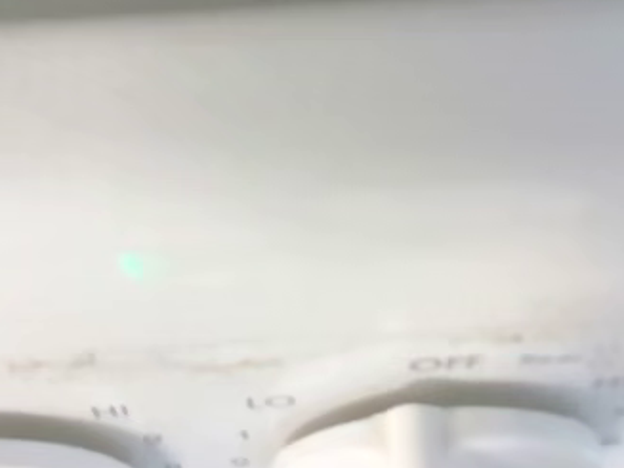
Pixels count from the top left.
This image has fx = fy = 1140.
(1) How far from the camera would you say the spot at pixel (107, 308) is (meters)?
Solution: ~0.130 meters
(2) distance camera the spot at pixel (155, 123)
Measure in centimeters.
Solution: ~11.7 centimeters
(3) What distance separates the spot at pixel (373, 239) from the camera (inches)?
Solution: ~4.9 inches
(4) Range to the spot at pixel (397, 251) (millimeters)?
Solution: ~126 millimeters
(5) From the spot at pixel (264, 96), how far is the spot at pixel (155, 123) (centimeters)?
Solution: ~1.1 centimeters
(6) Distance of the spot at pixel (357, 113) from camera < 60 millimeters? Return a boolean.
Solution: false
